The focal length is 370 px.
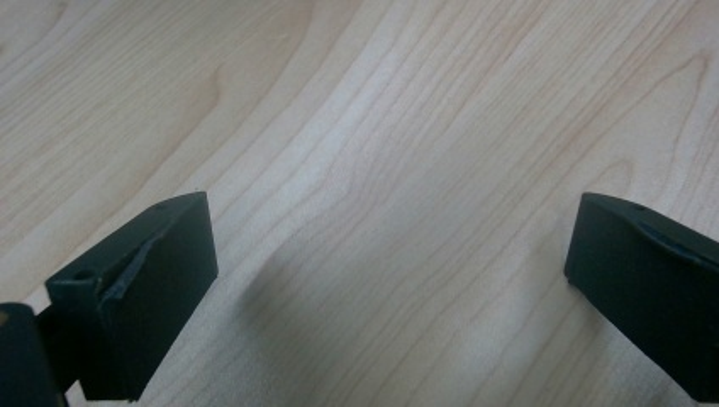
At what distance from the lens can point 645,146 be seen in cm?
11.2

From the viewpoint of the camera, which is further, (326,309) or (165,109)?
(165,109)

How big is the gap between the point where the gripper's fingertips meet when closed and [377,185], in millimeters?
14

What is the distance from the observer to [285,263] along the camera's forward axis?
0.363 ft

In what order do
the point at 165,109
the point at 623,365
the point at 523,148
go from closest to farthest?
the point at 623,365
the point at 523,148
the point at 165,109

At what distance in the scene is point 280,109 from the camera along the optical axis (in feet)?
0.431

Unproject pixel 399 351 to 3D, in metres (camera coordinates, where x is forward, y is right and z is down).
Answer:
(0.098, 0.011, 0.040)

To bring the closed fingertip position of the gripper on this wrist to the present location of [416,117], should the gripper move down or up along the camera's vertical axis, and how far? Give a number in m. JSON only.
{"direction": "up", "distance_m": 0.036}

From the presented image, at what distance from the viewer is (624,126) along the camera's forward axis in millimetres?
115

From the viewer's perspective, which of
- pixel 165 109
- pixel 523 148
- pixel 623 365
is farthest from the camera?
pixel 165 109

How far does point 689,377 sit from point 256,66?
14.7cm

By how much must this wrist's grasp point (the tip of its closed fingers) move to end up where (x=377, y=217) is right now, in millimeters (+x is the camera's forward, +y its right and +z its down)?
(0, -5, -2)

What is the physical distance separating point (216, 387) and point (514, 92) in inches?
5.11

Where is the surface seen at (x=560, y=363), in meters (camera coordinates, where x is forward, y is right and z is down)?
(0.092, 0.051, 0.041)

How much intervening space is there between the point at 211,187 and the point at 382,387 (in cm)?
8.2

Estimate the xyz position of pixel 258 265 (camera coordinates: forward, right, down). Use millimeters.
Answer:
(111, -30, 19)

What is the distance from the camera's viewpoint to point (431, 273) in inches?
4.12

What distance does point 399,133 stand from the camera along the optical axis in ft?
0.404

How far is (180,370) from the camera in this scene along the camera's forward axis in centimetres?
10.2

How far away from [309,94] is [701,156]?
125mm

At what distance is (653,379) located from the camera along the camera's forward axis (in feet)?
0.291

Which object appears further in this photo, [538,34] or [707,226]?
[538,34]

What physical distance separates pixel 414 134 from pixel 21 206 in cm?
13.9

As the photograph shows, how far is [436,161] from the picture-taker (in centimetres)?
11.8

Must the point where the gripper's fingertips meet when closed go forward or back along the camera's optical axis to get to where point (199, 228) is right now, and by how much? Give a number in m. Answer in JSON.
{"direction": "back", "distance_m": 0.033}

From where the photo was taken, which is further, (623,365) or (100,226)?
(100,226)
